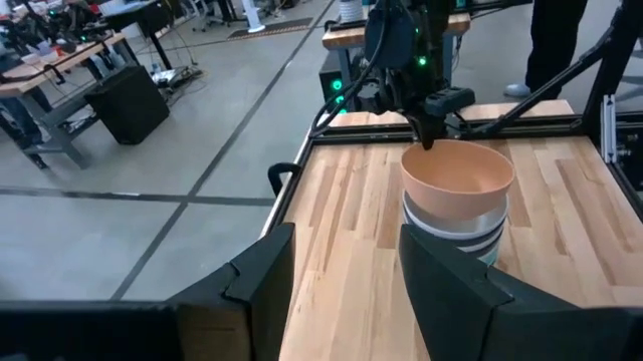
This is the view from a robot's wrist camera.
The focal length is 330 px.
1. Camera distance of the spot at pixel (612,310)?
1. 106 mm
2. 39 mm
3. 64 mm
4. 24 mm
2
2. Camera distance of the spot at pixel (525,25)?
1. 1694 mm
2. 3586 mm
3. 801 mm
2
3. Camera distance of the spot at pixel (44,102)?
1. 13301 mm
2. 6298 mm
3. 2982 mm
3
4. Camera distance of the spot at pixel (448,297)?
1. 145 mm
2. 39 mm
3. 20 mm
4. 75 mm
4
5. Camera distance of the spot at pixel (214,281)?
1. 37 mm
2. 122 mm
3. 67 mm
3
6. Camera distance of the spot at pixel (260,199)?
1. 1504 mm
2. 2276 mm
2
